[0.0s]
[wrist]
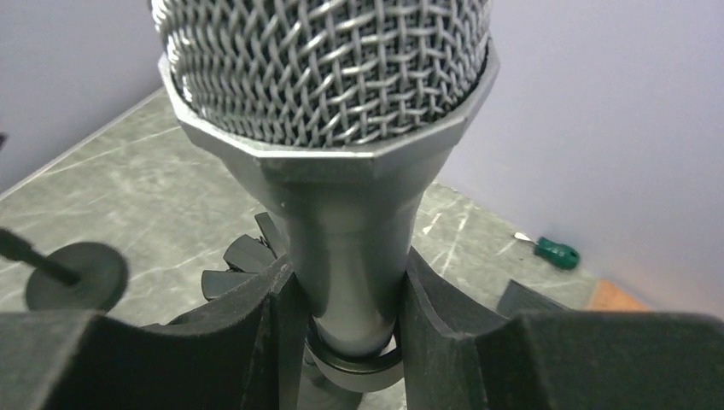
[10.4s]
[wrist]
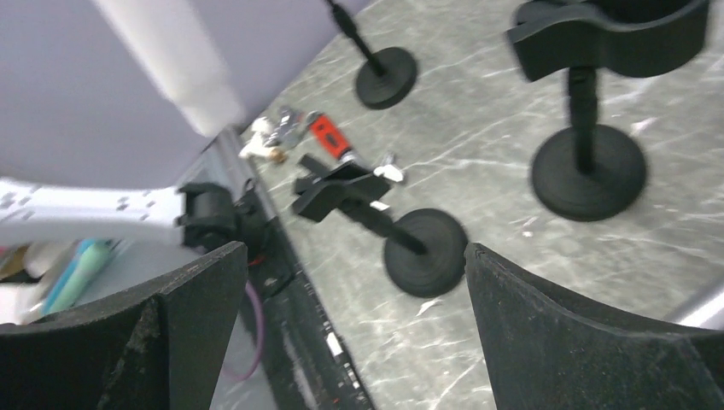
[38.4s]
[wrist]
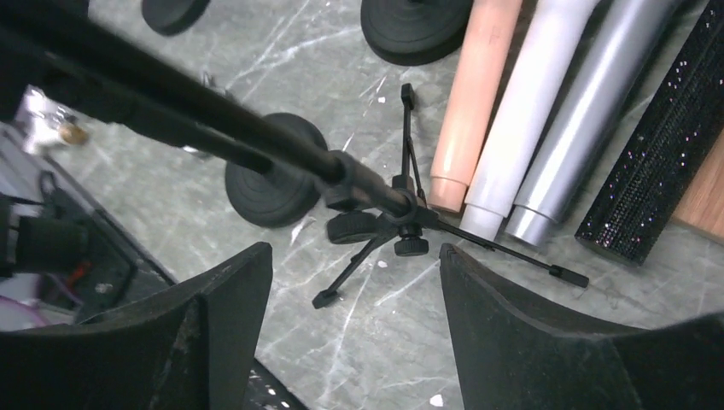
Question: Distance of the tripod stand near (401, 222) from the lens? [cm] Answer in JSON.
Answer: {"answer_cm": 20.3}

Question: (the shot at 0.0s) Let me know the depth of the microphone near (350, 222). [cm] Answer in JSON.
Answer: {"answer_cm": 7.0}

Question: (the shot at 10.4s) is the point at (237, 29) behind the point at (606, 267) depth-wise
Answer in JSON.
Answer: {"answer": true}

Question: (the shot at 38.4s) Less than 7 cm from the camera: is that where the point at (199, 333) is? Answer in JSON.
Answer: {"answer": false}

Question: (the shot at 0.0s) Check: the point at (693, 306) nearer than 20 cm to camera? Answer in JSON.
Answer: {"answer": false}

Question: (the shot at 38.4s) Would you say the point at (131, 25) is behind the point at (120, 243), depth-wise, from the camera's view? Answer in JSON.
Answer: {"answer": true}

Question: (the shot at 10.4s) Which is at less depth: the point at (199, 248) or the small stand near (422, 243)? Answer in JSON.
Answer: {"answer": "small stand near (422, 243)"}

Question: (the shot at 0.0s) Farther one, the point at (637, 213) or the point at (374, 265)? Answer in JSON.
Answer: {"answer": "point at (637, 213)"}

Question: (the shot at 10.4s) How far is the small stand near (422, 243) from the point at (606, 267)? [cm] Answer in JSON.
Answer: {"answer_cm": 18.6}

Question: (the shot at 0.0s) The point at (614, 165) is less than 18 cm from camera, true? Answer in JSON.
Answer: {"answer": false}

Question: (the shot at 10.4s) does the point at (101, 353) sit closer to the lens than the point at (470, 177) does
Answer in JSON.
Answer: {"answer": true}

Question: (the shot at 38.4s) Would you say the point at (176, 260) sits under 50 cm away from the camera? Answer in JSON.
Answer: {"answer": true}

